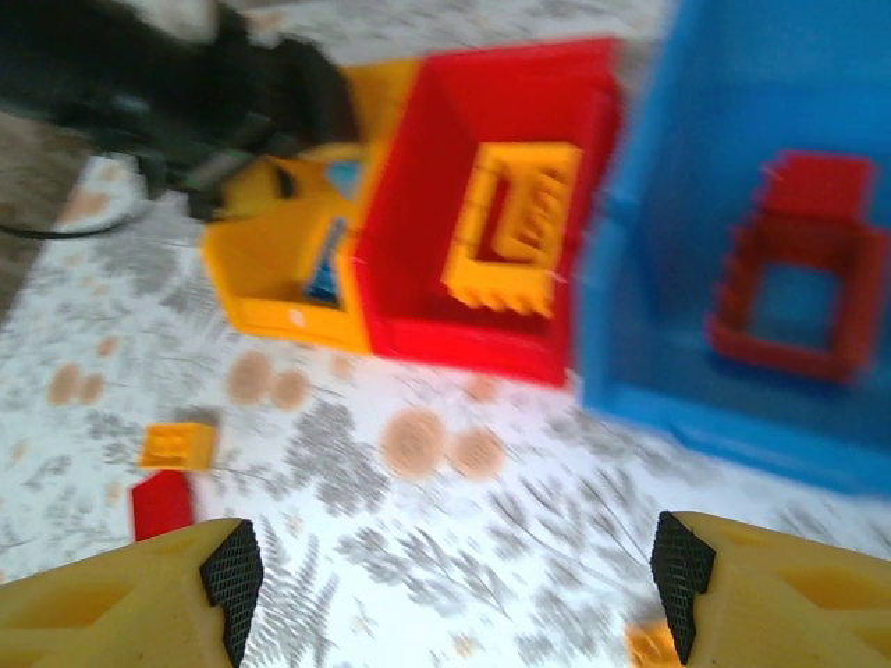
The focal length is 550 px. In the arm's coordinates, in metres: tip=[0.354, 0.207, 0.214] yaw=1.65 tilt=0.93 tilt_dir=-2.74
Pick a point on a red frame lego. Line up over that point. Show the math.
Red frame lego: pixel (794, 279)
Going straight down, the gripper lands at: (615, 561)
Error right in the picture: about 0.107 m
Error up in the picture: about 0.129 m
Picture right, in the arm's axes = (cos(yaw), sin(yaw)) = (cos(1.65), sin(1.65)) = (-0.079, 0.997)
Picture up, in the arm's axes = (-sin(yaw), cos(yaw)) = (-0.997, -0.079)
Move = error right * picture right + error up * picture up = 0.107 * (-0.079, 0.997) + 0.129 * (-0.997, -0.079) = (-0.137, 0.096) m
Goal = tip + move = (0.354, 0.207) + (-0.137, 0.096) = (0.217, 0.303) m
Distance to move = sqrt((-0.137)^2 + 0.096^2) = 0.167 m
Already lined up (within 0.02 m)? 0.167 >= 0.02, so no
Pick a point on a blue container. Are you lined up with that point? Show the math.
Blue container: pixel (655, 355)
Going straight down, the gripper lands at: (615, 561)
Error right in the picture: about 0.034 m
Error up in the picture: about 0.100 m
Picture right, in the arm's axes = (cos(yaw), sin(yaw)) = (cos(1.65), sin(1.65)) = (-0.079, 0.997)
Picture up, in the arm's axes = (-sin(yaw), cos(yaw)) = (-0.997, -0.079)
Move = error right * picture right + error up * picture up = 0.034 * (-0.079, 0.997) + 0.100 * (-0.997, -0.079) = (-0.102, 0.026) m
Goal = tip + move = (0.354, 0.207) + (-0.102, 0.026) = (0.252, 0.233) m
Distance to move = sqrt((-0.102)^2 + 0.026^2) = 0.105 m
Lined up (within 0.02 m)? 0.105 >= 0.02, so no
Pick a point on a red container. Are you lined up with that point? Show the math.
Red container: pixel (474, 341)
Going straight down, the gripper lands at: (615, 561)
Error right in the picture: about -0.053 m
Error up in the picture: about 0.109 m
Picture right, in the arm's axes = (cos(yaw), sin(yaw)) = (cos(1.65), sin(1.65)) = (-0.079, 0.997)
Picture up, in the arm's axes = (-sin(yaw), cos(yaw)) = (-0.997, -0.079)
Move = error right * picture right + error up * picture up = -0.053 * (-0.079, 0.997) + 0.109 * (-0.997, -0.079) = (-0.104, -0.061) m
Goal = tip + move = (0.354, 0.207) + (-0.104, -0.061) = (0.250, 0.146) m
Distance to move = sqrt((-0.104)^2 + (-0.061)^2) = 0.121 m
Lined up (within 0.02 m)? 0.121 >= 0.02, so no
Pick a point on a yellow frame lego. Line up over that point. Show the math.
Yellow frame lego: pixel (515, 230)
Going straight down, the gripper lands at: (615, 561)
Error right in the picture: about -0.027 m
Error up in the picture: about 0.177 m
Picture right, in the arm's axes = (cos(yaw), sin(yaw)) = (cos(1.65), sin(1.65)) = (-0.079, 0.997)
Picture up, in the arm's axes = (-sin(yaw), cos(yaw)) = (-0.997, -0.079)
Move = error right * picture right + error up * picture up = -0.027 * (-0.079, 0.997) + 0.177 * (-0.997, -0.079) = (-0.174, -0.041) m
Goal = tip + move = (0.354, 0.207) + (-0.174, -0.041) = (0.180, 0.166) m
Distance to move = sqrt((-0.174)^2 + (-0.041)^2) = 0.179 m
Already lined up (within 0.02 m)? 0.179 >= 0.02, so no
